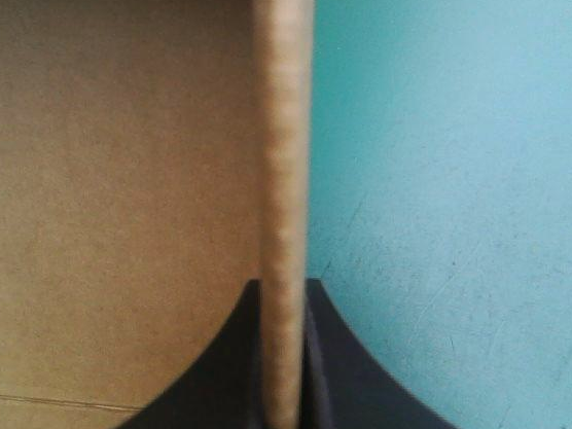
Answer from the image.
I want to know how far the point at (505, 259) is from the teal-green cover at (465, 114). (Unit: cm) 12.1 cm
distance from camera to the teal-green cover at (465, 114)? (Unit: cm) 41.1 cm
Tell me if the point at (418, 236) is nearer to the camera than 90 cm. yes
Let me know how far beyond the point at (227, 363) the point at (527, 87) sits along the viewing direction. (Unit: cm) 32.4 cm
nearer the camera? the point at (257, 337) or the point at (505, 259) the point at (257, 337)
Estimate depth: the point at (546, 291). (Unit: cm) 35.4 cm
From this vantage point, how far off is the point at (238, 393)? (Unit: cm) 7.5 cm
